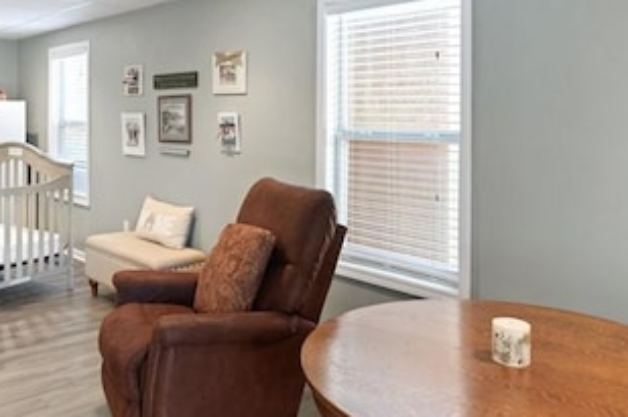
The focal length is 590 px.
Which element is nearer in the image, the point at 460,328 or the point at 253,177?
the point at 460,328

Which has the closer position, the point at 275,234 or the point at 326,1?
the point at 275,234

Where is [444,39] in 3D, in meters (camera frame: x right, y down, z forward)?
(0.69, -0.92, 3.17)

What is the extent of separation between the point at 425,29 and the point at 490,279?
1363mm

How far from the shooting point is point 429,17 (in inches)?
127

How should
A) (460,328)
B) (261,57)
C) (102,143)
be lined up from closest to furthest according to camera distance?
(460,328), (261,57), (102,143)

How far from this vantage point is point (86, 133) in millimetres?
5805

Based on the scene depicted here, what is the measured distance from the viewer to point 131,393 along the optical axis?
2.43m

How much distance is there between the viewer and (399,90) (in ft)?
11.1

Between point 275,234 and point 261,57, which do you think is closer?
point 275,234

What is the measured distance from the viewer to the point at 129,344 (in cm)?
247

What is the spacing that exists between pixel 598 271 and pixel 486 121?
2.74ft

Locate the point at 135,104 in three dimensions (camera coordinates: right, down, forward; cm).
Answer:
(-163, -95, 511)

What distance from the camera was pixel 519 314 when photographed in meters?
2.23

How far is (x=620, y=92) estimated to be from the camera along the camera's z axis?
2.61 meters

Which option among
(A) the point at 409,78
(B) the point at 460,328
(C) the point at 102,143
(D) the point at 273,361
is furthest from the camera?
(C) the point at 102,143

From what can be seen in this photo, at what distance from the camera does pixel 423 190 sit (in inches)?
133

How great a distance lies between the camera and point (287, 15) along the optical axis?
3829 millimetres

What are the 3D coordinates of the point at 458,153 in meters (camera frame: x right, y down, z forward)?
(0.74, -0.30, 3.18)

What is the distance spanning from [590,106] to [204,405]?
6.85 feet

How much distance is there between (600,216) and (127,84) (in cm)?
398

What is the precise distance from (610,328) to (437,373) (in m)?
0.78

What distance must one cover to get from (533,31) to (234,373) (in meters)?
2.06
